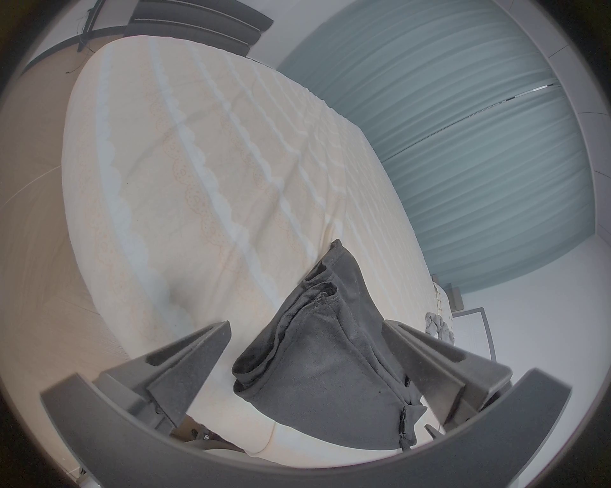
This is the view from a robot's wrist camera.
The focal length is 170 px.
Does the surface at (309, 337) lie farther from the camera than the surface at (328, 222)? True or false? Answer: False
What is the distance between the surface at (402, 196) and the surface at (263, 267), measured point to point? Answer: 164.1 centimeters
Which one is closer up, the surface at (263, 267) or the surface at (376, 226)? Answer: The surface at (263, 267)
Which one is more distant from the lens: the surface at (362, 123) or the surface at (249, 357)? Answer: The surface at (362, 123)
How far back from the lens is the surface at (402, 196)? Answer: 139.5 centimeters
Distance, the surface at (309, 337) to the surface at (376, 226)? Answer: 36.9 centimeters
